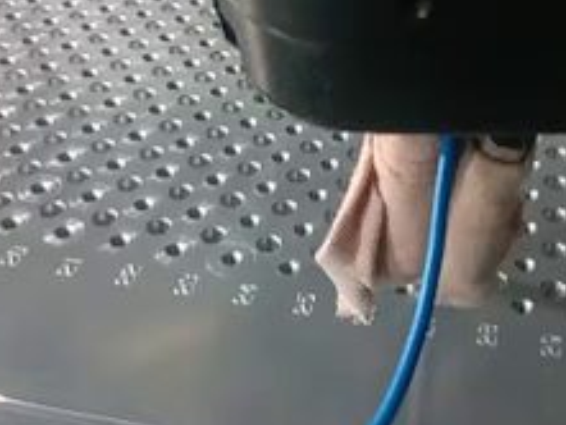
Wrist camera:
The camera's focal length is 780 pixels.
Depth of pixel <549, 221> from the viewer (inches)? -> 11.1 inches
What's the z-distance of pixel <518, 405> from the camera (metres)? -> 0.219 metres
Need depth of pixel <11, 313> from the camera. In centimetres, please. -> 25.7 centimetres
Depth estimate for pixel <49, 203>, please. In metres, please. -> 0.299 metres
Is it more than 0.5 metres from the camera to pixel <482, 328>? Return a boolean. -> false
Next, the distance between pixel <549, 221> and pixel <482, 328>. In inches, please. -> 2.5 inches
